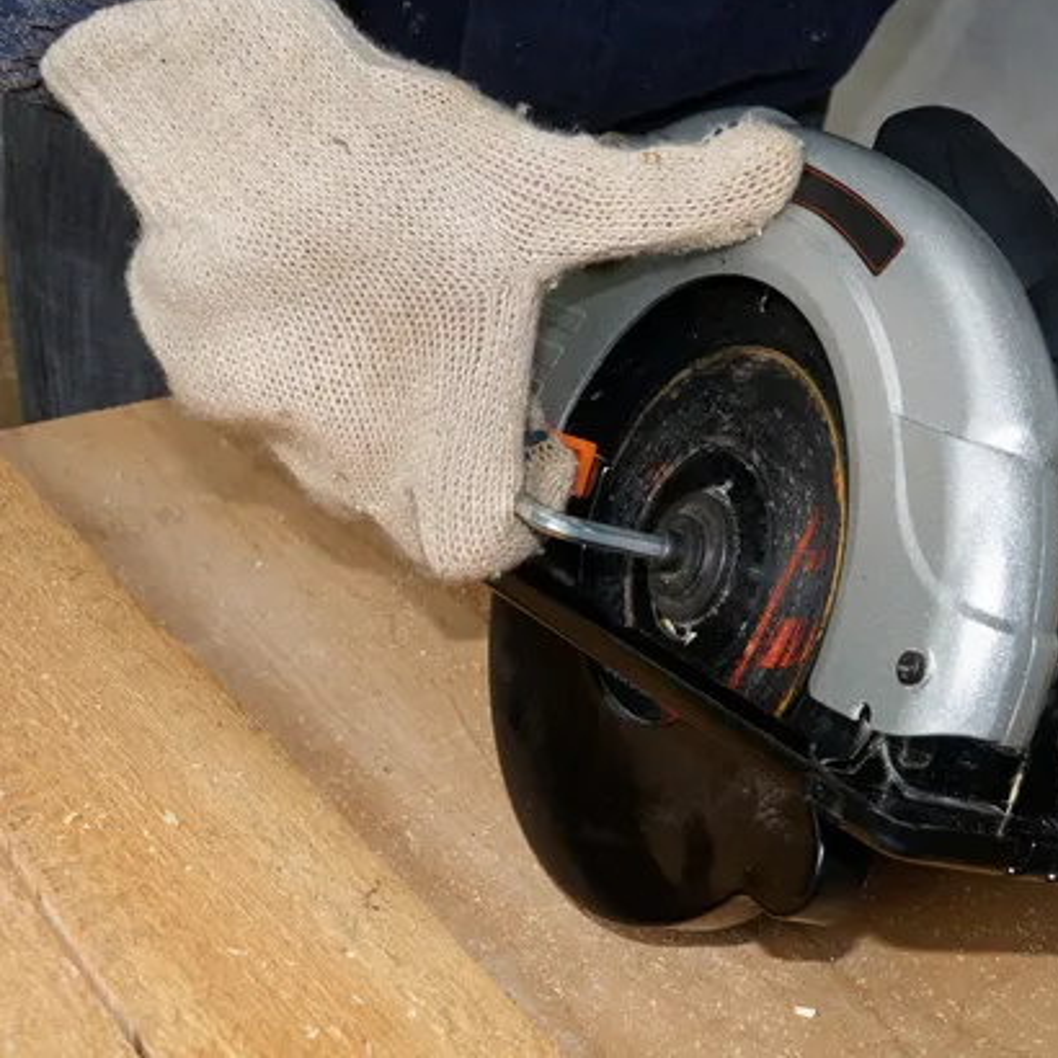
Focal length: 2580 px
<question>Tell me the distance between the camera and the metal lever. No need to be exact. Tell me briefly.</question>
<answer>Depth: 33 in.</answer>
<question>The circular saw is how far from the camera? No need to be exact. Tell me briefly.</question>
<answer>That's 32 in.</answer>
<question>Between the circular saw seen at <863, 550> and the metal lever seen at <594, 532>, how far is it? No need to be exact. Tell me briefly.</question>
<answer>4 in or so.</answer>
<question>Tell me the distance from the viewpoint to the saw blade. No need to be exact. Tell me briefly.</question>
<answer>Roughly 34 in from the viewpoint.</answer>
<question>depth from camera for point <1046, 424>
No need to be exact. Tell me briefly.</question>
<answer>Roughly 31 in from the viewpoint.</answer>
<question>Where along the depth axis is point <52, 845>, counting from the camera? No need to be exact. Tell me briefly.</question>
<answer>Around 33 in.</answer>
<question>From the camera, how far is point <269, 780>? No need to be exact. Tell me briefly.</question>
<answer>35 in, roughly.</answer>
